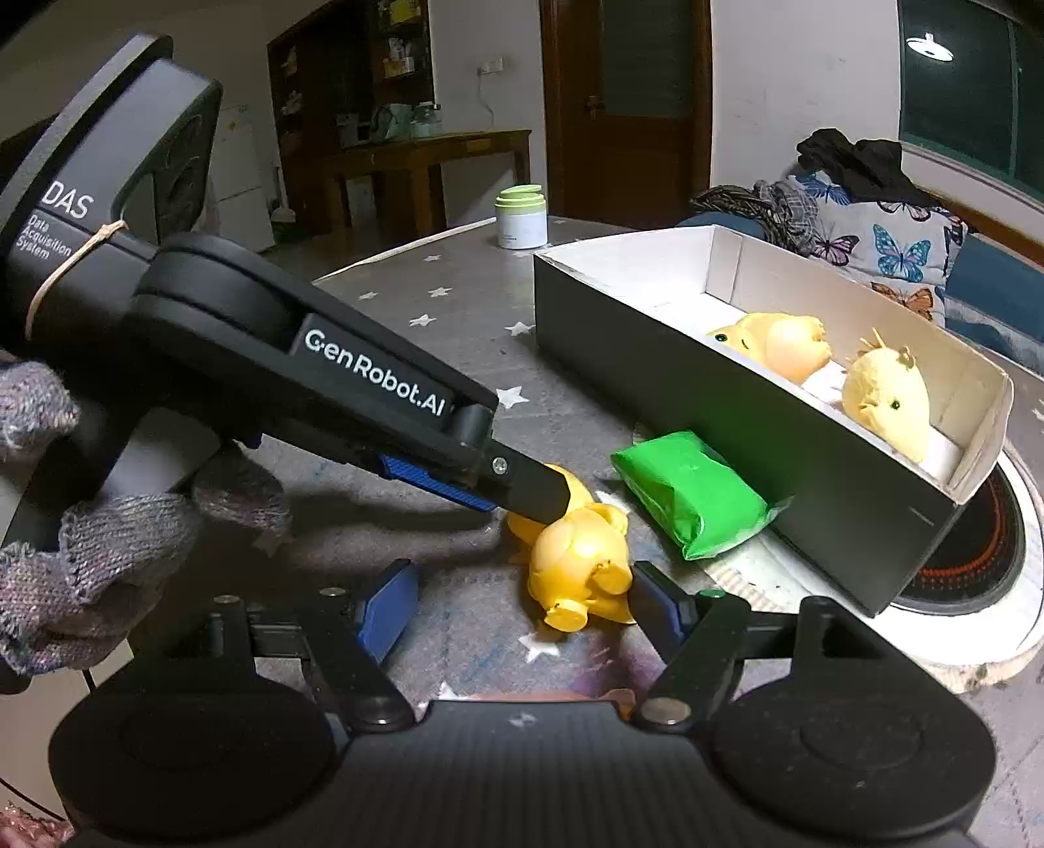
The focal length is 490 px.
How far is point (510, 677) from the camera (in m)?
0.16
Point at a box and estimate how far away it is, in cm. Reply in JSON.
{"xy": [628, 307], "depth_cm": 23.2}
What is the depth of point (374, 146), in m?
1.89
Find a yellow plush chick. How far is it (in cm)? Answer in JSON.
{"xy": [578, 563], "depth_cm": 15.2}
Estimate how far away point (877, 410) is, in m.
0.21
